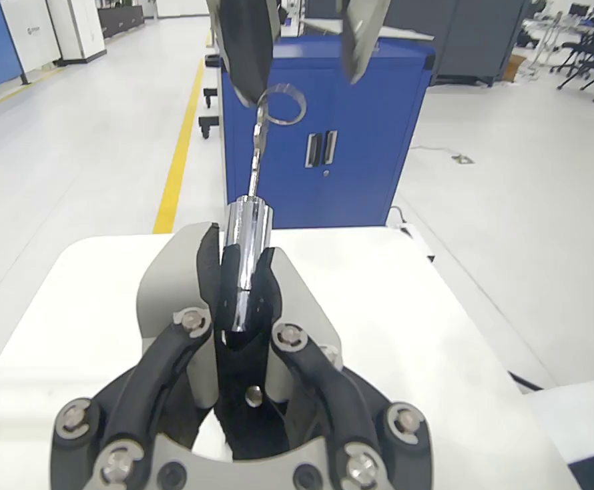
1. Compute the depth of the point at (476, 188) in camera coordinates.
About 7.2 ft.
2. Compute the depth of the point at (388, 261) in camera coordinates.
About 1.7 ft.
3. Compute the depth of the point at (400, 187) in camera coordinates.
About 7.0 ft.
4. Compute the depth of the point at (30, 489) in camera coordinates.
About 0.7 ft.
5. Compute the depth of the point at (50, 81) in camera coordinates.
About 13.3 ft.
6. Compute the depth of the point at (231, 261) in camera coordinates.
About 0.4 ft.
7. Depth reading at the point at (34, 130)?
About 8.3 ft.
